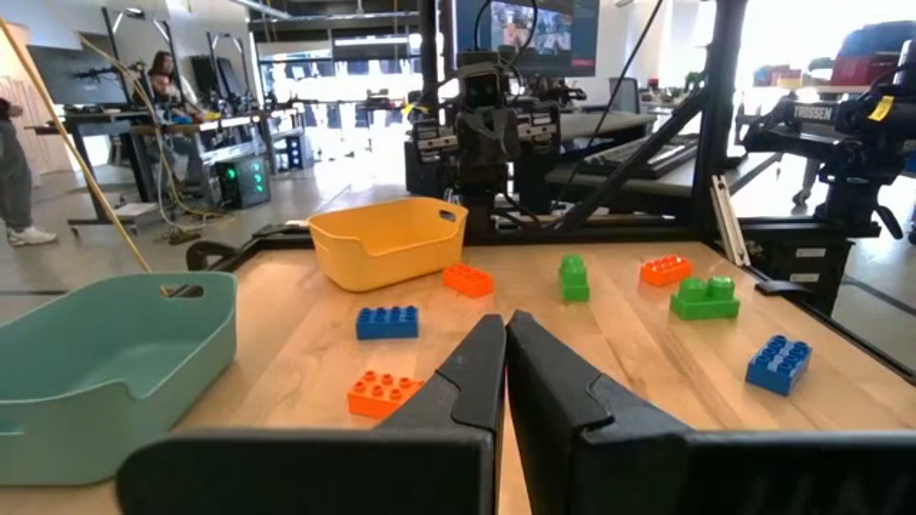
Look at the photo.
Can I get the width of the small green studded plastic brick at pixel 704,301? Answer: 4.2 centimetres.
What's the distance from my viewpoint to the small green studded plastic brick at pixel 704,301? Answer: 50.0 centimetres.
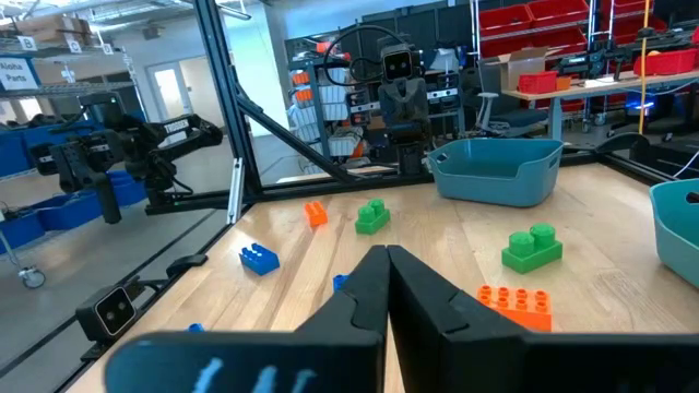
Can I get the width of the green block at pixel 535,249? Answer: 4.2 centimetres.
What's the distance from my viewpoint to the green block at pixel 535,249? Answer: 39.6 centimetres.
